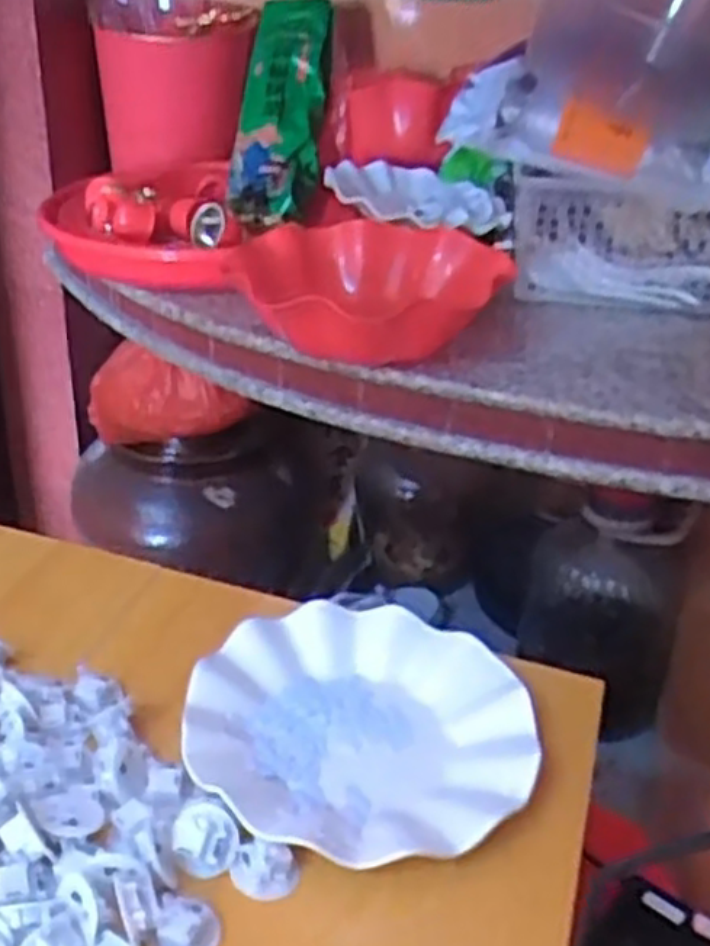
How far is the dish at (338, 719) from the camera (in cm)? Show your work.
Opposite edges: (180, 735), (539, 735)
True size ~ 19.9 cm
Size in the image = 539 - 180 = 359 px
Focal length ~ 980 px
Depth = focal length * true size / size in the image = 980 * 19.9 / 359 = 54.3 cm
